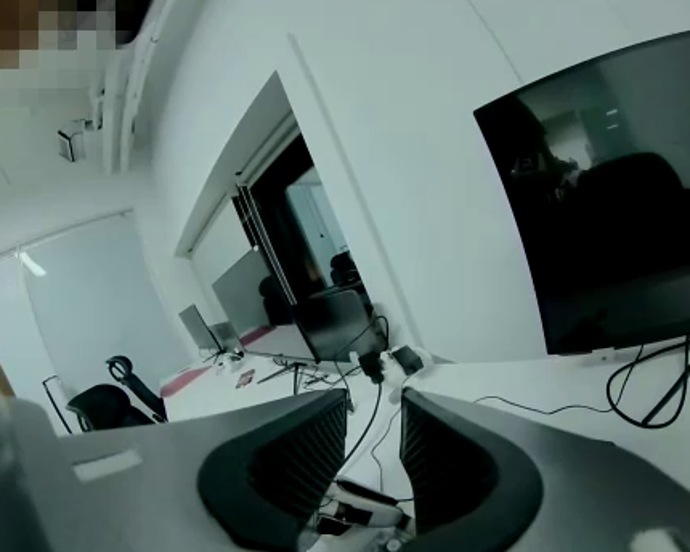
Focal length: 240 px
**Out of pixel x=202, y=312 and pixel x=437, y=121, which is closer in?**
pixel x=437, y=121

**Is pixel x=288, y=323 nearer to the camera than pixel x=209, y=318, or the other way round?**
pixel x=288, y=323

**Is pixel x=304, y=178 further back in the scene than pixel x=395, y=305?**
yes

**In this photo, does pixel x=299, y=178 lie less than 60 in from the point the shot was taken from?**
yes

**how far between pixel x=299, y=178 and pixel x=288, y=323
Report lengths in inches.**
28.9 in

